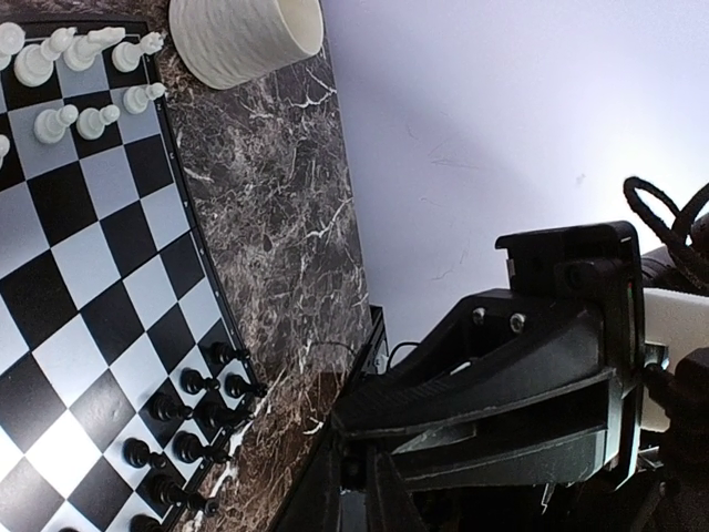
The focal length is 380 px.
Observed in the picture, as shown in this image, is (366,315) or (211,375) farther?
(366,315)

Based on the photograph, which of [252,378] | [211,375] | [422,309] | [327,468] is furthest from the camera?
[422,309]

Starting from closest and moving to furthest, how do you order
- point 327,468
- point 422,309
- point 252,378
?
point 327,468 → point 252,378 → point 422,309

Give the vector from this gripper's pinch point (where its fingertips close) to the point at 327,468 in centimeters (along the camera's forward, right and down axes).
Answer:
(-1.1, -0.7, -0.7)

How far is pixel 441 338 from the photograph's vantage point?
133mm

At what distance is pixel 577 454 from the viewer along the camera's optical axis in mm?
94

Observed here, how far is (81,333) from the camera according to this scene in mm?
145

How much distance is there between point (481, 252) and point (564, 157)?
228 millimetres

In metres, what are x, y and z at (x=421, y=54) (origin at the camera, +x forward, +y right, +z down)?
(0.554, 0.127, -0.351)

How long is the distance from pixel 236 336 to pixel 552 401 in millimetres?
221

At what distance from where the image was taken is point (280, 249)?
0.376 m

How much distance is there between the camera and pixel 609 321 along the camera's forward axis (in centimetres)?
9.2

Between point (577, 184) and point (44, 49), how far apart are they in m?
0.700

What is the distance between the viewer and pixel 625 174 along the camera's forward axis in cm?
52.8

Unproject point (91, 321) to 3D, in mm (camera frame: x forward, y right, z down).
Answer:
(151, -120, 26)

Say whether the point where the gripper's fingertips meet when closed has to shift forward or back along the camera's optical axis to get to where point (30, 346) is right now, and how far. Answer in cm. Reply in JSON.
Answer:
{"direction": "forward", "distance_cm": 2.6}

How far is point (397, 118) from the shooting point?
1.983 feet

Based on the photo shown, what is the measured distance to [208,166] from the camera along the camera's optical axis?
0.270 metres

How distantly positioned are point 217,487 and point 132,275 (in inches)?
7.02

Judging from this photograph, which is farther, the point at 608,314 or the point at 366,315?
the point at 366,315

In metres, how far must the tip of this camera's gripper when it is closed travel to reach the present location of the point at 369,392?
0.025

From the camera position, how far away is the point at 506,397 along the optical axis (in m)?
0.092

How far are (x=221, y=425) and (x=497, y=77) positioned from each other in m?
0.616

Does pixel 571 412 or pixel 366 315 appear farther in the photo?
pixel 366 315

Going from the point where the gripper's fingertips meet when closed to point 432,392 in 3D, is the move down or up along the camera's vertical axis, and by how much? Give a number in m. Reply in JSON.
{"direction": "up", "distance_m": 0.020}

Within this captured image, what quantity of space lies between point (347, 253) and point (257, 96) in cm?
28.7

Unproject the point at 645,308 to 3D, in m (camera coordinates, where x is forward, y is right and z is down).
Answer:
(0.102, 0.103, 0.014)
